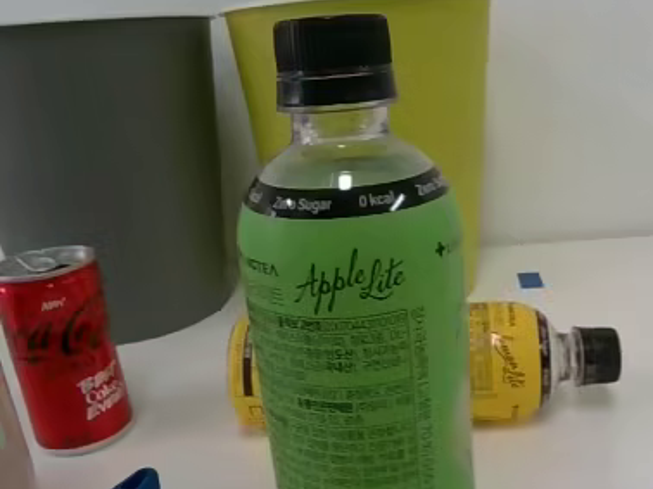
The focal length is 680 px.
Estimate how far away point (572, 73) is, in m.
0.61
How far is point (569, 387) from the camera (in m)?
0.40
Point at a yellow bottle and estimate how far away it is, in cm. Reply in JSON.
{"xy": [513, 361], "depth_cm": 34.0}
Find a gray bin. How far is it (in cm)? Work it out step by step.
Location: (125, 142)
Edges: (97, 21), (122, 343)
Size in pixels = √((122 − 97)² + (343 − 21)²) = 323 px
Physical size ≈ 22.6 cm
Distance = focal length × physical size / size in pixels = 680 × 22.6 / 323 = 47.6 cm
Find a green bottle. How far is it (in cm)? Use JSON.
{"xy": [353, 273], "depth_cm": 16.4}
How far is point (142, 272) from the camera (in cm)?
49.2
